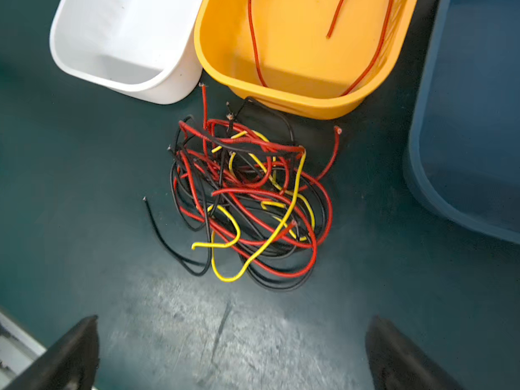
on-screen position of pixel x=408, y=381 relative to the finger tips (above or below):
below
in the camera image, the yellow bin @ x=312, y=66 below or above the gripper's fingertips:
above
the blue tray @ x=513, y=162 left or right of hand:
right
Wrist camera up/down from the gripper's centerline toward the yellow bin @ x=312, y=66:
up
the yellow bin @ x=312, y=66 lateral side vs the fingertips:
right
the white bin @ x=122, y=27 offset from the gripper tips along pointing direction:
33 centimeters
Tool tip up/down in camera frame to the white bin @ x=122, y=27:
up
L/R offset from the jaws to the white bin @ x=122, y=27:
13 centimeters left
